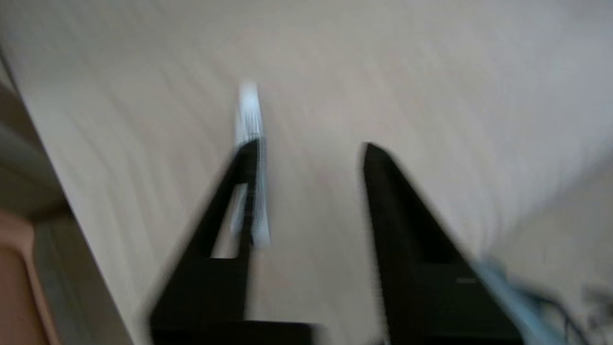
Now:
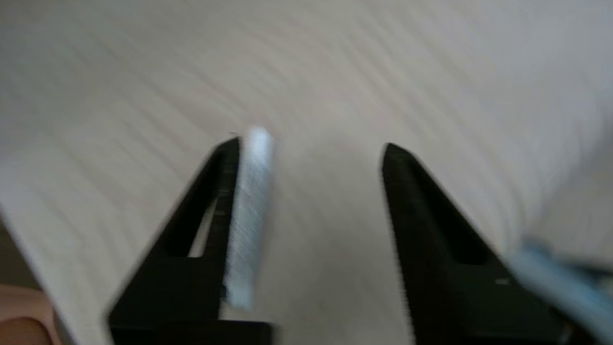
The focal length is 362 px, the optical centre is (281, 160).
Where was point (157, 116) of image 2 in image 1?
[196, 75]
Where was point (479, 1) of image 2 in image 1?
[502, 32]
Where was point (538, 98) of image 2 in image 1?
[533, 130]
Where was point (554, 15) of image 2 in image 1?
[563, 59]
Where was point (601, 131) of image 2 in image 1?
[578, 169]
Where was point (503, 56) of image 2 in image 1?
[512, 86]
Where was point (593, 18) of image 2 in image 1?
[594, 69]
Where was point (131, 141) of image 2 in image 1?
[169, 94]
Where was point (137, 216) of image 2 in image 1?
[166, 164]
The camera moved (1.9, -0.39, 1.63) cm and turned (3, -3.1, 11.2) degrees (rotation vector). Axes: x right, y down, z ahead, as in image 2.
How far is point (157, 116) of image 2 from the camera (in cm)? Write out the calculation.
In image 1: (196, 75)
Lens distortion: small
With the camera's turn undone = (196, 75) rotated by (-3, 3.1, -11.2) degrees = (204, 111)
Shift in x = 204 − 157 = 47 px
Pixels from centre = 204 − 281 = -77 px
Depth = (focal length × move right − pixels from centre × move ahead) ÷ shift = (362 × 1.9 − (-77) × 1.63) ÷ 47 = (687.8 − (-125.51)) ÷ 47 = 813.31 ÷ 47 = 17.3 cm
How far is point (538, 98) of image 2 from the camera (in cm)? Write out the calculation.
In image 1: (533, 130)
Lens distortion: small
With the camera's turn undone = (533, 130) rotated by (-3, 3.1, -11.2) degrees = (552, 96)
Shift in x = 552 − 538 = 14 px
Pixels from centre = 552 − 281 = 271 px
Depth = (focal length × move right − pixels from centre × move ahead) ÷ shift = (362 × 1.9 − 271 × 1.63) ÷ 14 = (687.8 − 441.73) ÷ 14 = 246.07 ÷ 14 = 17.6 cm
